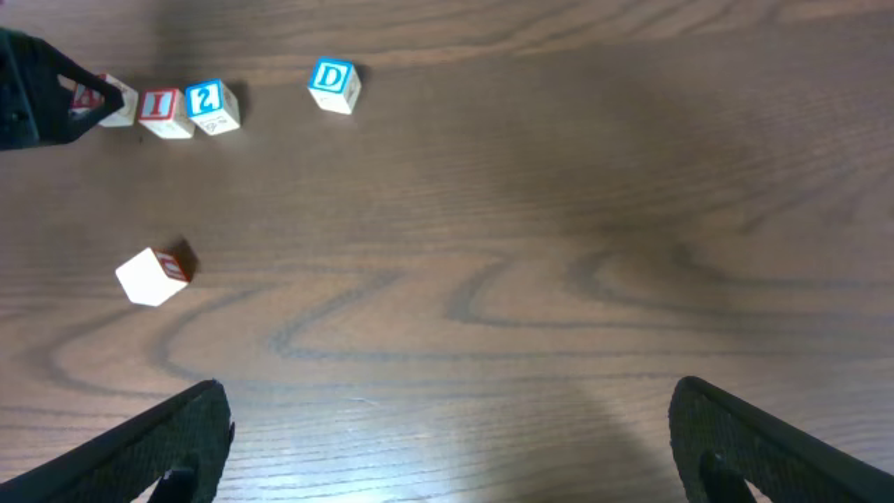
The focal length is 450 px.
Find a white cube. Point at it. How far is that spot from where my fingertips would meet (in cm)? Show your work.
Where the fingertips would meet: at (441, 415), depth: about 9.5 cm
White cube: at (150, 274), depth: about 33.6 cm
Ahead = object depth - fingertip depth = 33.6 - 9.5 = 24.1 cm
Right of the fingertips: about -21.8 cm
Down from the fingertips: about -1.6 cm
Distance = sqrt(ahead^2 + right^2 + down^2) = sqrt(24.1^2 + (-21.8)^2 + (-1.6)^2) = 32.5 cm
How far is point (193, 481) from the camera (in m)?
0.09
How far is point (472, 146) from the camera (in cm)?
37.3
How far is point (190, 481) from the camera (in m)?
0.09
